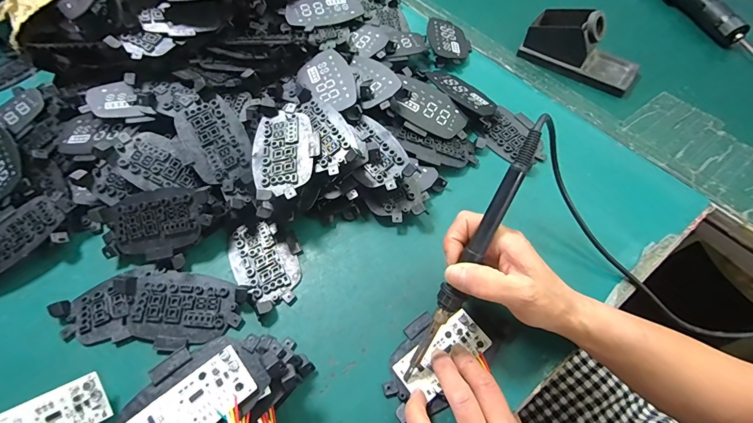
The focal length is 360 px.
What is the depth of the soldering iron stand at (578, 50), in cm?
48.8
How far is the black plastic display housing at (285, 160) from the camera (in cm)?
36.2
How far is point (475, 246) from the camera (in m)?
0.264
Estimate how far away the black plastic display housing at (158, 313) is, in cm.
33.5
